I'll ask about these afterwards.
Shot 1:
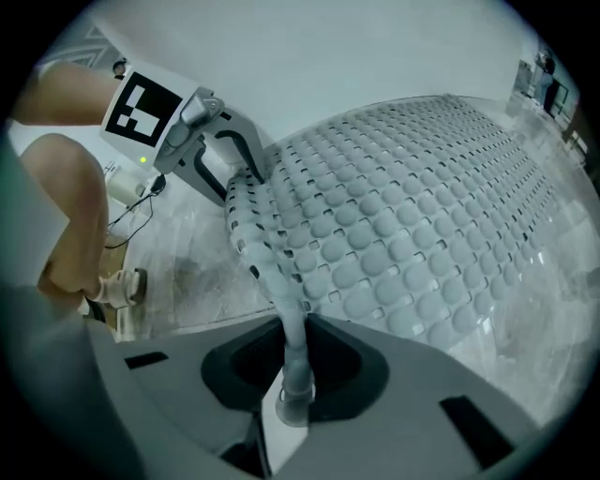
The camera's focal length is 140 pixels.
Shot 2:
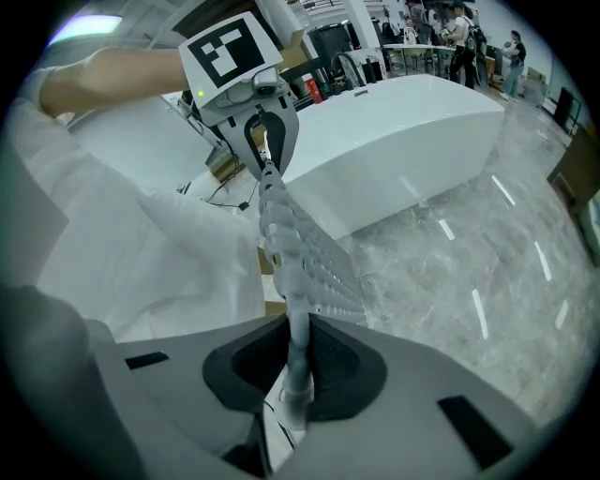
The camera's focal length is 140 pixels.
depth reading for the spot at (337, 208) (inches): 26.4
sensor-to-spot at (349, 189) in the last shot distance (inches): 22.8
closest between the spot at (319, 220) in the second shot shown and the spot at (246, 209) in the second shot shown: spot at (319, 220) in the second shot shown
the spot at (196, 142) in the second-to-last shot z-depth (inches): 4.9
